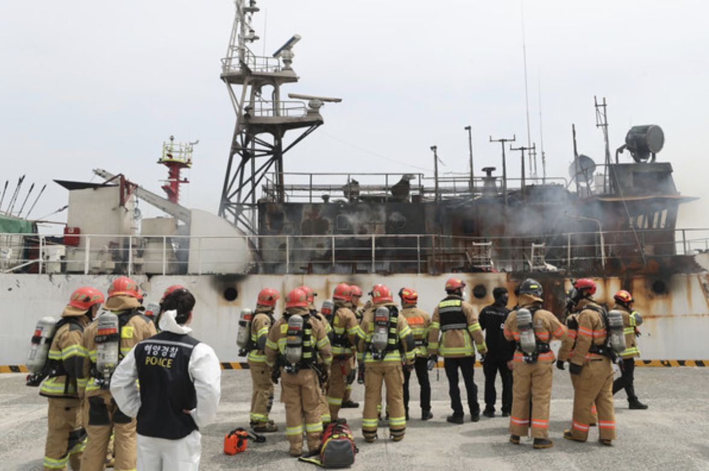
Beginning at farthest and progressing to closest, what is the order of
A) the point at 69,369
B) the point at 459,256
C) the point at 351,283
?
the point at 459,256 > the point at 351,283 > the point at 69,369

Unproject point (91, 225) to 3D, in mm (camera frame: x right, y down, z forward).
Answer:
(-7557, -295, 15086)

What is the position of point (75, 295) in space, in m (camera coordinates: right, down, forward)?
(-2.86, 0.62, 5.37)

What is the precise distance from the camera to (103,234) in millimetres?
14781

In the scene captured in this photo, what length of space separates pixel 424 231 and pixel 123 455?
11849 mm

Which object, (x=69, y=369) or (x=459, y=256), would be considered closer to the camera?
(x=69, y=369)

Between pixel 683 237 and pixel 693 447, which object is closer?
pixel 693 447

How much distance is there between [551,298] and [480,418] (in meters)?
6.49

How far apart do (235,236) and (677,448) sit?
35.5ft

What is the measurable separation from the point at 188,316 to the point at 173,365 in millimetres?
359

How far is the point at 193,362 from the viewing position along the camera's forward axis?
3.43 m

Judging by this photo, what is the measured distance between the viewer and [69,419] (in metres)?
5.20

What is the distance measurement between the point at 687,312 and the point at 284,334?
11.4 m

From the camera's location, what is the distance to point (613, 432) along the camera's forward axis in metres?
6.25

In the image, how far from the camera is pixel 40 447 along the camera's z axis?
256 inches

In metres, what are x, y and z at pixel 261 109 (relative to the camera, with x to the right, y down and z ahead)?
(-3.25, -4.40, 18.28)

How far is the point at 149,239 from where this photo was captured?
1527 centimetres

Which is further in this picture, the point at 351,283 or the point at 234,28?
the point at 234,28

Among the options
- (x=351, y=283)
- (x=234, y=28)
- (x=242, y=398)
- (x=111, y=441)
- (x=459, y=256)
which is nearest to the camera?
(x=111, y=441)

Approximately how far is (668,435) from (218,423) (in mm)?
6068

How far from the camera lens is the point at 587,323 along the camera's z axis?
6387mm

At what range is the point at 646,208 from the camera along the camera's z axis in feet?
48.8

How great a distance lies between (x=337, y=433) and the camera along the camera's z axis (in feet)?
18.9
